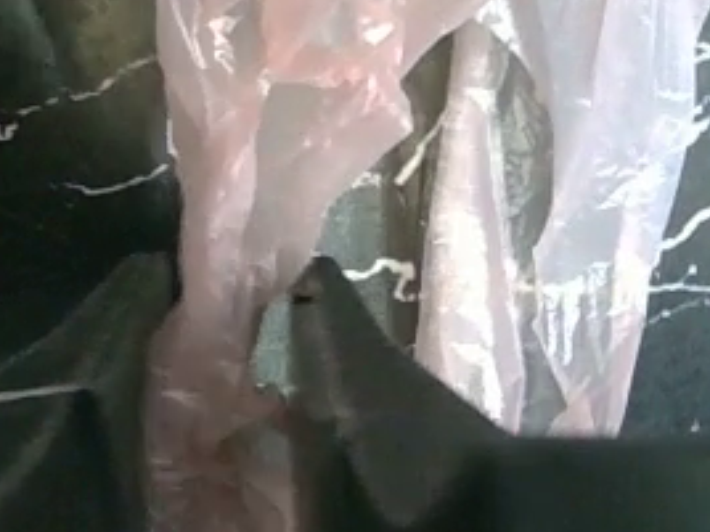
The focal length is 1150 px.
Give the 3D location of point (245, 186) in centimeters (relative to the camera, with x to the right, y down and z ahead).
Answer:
(-1.3, -1.0, 13.8)

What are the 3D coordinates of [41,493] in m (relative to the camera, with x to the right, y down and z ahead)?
(-0.020, 0.014, 0.073)

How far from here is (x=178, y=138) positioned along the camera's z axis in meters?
0.140

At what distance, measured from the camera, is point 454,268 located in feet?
0.560

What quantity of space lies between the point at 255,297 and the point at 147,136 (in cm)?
2.8

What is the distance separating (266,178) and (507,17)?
0.153ft

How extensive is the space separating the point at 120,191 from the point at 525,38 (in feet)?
0.200

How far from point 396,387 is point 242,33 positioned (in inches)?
2.31

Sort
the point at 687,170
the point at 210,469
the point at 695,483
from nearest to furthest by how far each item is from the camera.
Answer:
the point at 695,483
the point at 210,469
the point at 687,170

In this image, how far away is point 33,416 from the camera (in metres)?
0.090

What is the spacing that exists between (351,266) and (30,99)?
2.05 inches

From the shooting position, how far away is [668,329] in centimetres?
19.6

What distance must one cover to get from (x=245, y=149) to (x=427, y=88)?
1.35 inches

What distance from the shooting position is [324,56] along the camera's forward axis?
0.473ft

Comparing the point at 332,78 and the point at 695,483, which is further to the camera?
the point at 332,78

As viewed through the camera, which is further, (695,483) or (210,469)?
(210,469)

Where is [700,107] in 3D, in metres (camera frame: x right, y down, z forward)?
(0.055, -0.026, 0.185)

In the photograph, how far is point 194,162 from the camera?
138 mm

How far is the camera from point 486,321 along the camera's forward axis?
17.6 cm

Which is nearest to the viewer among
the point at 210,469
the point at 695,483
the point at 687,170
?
the point at 695,483

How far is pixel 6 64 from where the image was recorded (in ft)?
0.458

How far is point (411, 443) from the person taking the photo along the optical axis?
8.6cm
